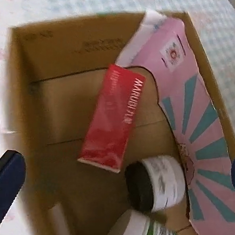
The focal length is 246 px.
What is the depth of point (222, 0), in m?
0.453
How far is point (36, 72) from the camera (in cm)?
25.6
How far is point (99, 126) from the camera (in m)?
0.241
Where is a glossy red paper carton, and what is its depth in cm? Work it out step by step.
Location: (115, 115)
Edge pixels: (98, 167), (129, 70)
Size in the image = √((129 - 98)² + (167 - 70)²) = 102 px
Actual size ≈ 10.8 cm
Depth = focal length · actual size / size in the image = 246 · 10.8 / 102 = 26.0 cm
